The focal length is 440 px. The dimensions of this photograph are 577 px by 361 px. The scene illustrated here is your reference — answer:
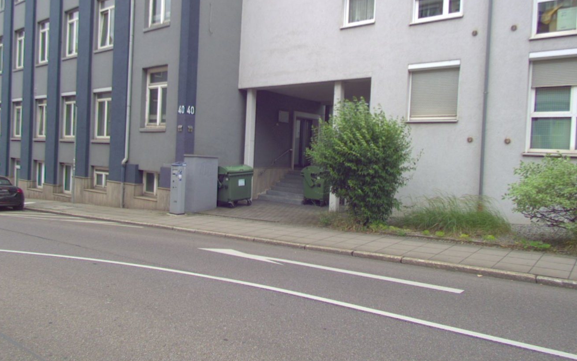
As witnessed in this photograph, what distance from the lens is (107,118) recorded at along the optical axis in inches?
717

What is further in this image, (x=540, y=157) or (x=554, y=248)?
(x=540, y=157)

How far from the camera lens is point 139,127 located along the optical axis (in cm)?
1646

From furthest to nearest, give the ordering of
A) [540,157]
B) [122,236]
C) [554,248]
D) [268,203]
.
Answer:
1. [268,203]
2. [540,157]
3. [122,236]
4. [554,248]

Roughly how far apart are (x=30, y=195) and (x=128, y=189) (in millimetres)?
8957

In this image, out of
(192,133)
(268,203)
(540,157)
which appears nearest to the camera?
(540,157)

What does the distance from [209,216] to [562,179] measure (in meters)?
9.35

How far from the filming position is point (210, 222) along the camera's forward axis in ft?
42.2

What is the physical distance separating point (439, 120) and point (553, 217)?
13.3 ft

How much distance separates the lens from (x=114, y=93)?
17107 mm

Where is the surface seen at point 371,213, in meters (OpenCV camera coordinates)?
(1.97, 0.76, 10.92)

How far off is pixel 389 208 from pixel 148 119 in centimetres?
1006

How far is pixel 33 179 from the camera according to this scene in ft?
73.2

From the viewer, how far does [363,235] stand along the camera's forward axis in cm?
1037

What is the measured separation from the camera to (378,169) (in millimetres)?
10493

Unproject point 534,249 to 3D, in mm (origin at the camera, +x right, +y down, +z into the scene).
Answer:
(4542, 1245, 8688)

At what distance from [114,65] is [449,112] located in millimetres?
12674

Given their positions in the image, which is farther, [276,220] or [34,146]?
[34,146]

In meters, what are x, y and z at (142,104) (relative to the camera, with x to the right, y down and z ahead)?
(-5.65, -2.83, 16.46)

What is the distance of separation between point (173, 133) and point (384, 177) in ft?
25.9

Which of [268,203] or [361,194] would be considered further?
[268,203]

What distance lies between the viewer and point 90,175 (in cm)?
1868

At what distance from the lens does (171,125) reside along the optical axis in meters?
15.3
